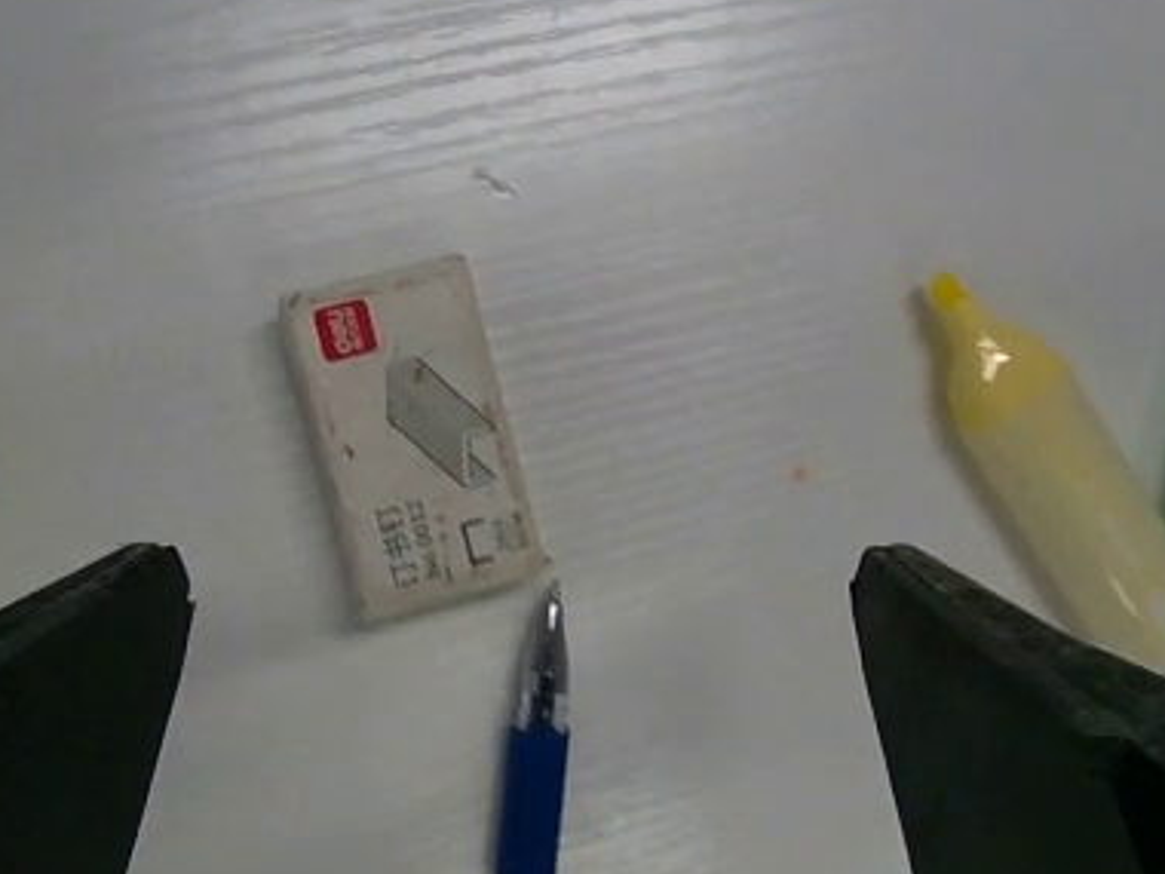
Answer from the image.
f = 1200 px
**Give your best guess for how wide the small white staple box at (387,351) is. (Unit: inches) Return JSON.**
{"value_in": 1.1}

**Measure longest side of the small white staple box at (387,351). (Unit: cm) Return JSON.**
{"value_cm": 5.2}

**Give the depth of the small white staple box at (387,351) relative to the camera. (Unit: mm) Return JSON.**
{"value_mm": 187}

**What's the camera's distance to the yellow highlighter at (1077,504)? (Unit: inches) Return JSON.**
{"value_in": 8.6}

